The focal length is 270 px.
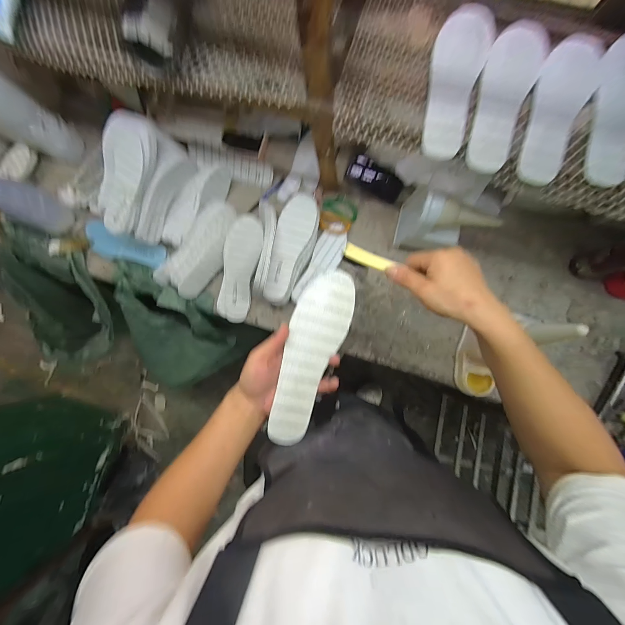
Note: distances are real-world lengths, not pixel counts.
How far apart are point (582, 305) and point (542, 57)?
0.558 m

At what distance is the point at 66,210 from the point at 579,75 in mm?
1135

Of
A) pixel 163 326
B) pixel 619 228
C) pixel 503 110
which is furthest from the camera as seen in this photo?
pixel 163 326

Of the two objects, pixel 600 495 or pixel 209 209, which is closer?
pixel 600 495

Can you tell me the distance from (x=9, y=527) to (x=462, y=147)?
170.0cm

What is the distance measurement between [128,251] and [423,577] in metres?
0.863

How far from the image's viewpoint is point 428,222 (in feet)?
1.775

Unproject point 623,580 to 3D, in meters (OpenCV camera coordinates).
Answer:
(0.226, 0.195, 0.195)

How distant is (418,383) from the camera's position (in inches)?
51.28

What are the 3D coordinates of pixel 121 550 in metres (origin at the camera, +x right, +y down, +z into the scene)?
(-0.175, 0.219, 0.246)

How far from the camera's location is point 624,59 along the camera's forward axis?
383 millimetres

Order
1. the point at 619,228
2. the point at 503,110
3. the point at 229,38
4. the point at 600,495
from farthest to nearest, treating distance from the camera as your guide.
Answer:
the point at 619,228
the point at 229,38
the point at 503,110
the point at 600,495

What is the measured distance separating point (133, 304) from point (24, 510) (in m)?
0.924

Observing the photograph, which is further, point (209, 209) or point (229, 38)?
point (209, 209)

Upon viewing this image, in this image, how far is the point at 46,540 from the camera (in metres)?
1.059

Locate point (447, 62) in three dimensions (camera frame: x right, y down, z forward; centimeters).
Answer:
(20.2, -37.3, 40.1)

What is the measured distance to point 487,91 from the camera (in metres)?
0.399

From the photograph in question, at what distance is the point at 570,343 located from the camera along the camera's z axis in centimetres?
66.2

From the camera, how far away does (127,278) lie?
726mm

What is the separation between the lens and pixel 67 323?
956 mm

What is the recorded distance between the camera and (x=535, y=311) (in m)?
0.678

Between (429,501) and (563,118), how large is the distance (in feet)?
1.832
